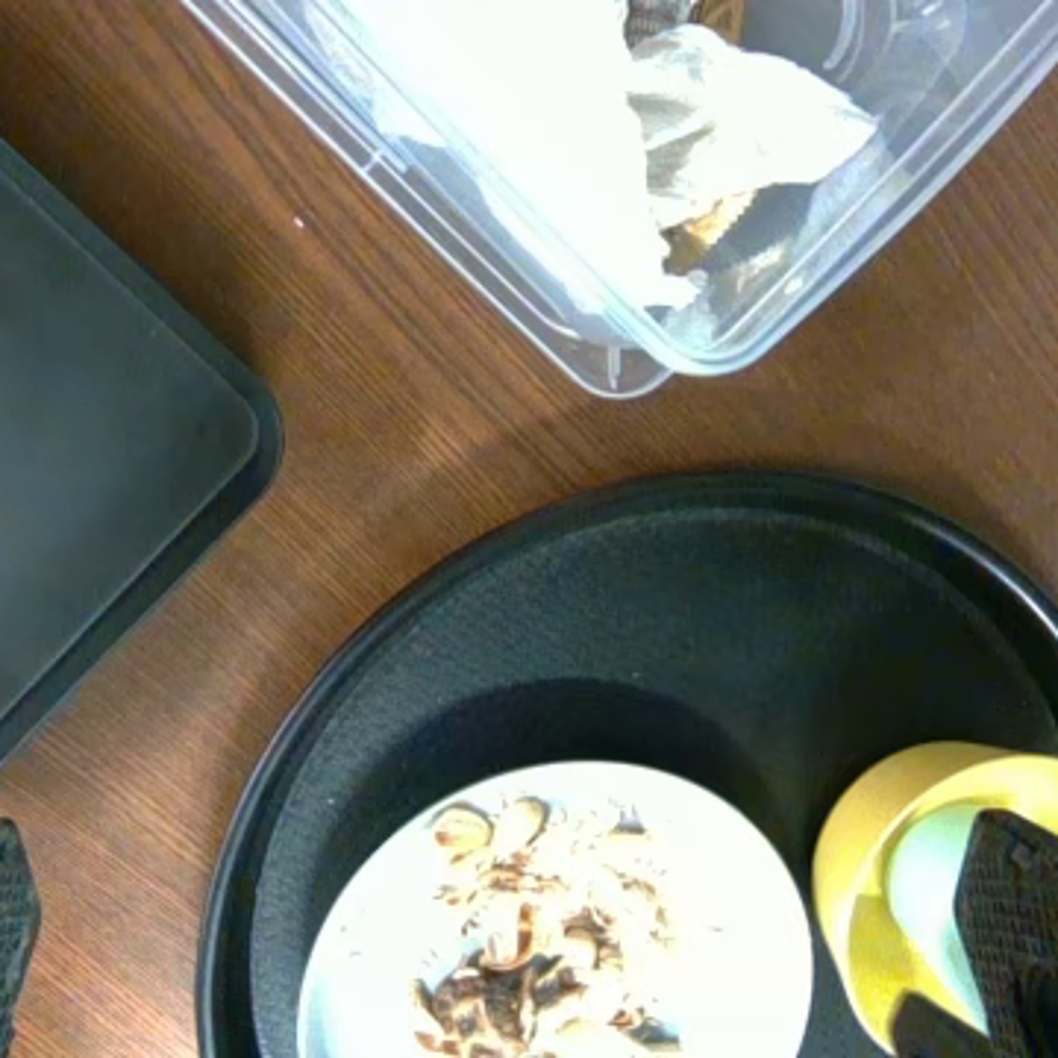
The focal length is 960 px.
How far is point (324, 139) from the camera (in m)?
0.301
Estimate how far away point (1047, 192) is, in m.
0.351
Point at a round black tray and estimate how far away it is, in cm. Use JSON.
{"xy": [733, 630], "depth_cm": 34.7}
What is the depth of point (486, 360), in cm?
32.1
